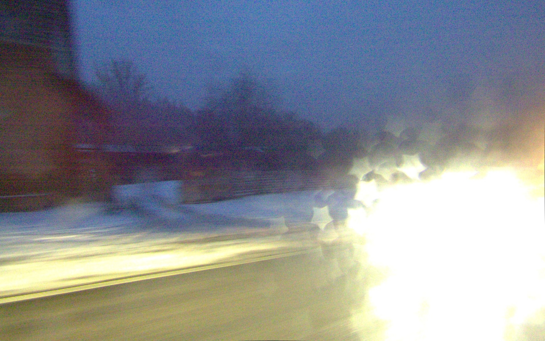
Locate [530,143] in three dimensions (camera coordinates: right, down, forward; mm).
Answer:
(17845, -1954, 19520)

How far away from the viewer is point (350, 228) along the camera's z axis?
7046 mm

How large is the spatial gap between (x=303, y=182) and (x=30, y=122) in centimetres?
1439

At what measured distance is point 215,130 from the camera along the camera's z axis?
23153 millimetres

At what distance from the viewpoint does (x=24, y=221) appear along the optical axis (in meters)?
7.04

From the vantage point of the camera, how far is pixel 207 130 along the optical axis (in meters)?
27.8

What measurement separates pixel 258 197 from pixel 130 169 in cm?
3141

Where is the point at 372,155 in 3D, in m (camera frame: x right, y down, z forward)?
(9.13, -1.51, 25.96)

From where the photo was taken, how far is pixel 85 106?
43.4 feet

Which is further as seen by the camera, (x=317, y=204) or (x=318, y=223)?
(x=317, y=204)

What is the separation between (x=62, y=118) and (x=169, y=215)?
8.23 meters

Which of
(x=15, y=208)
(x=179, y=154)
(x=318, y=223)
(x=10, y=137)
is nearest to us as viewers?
(x=318, y=223)

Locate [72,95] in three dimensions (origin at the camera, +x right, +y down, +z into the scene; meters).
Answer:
(-9.04, -3.32, 12.50)

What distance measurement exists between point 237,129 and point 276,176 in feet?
29.0

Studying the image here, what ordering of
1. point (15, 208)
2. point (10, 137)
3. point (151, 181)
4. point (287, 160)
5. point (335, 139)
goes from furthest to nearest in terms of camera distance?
point (287, 160), point (151, 181), point (335, 139), point (10, 137), point (15, 208)

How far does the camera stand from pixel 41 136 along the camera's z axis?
10103 millimetres

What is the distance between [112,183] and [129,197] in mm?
4672

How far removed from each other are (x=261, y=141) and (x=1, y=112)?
17993 millimetres

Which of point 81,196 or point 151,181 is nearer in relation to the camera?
point 81,196

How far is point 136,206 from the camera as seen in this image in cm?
1349

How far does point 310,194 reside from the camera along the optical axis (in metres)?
14.0

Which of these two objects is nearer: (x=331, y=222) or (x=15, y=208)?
(x=331, y=222)

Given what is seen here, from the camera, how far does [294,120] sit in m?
43.1
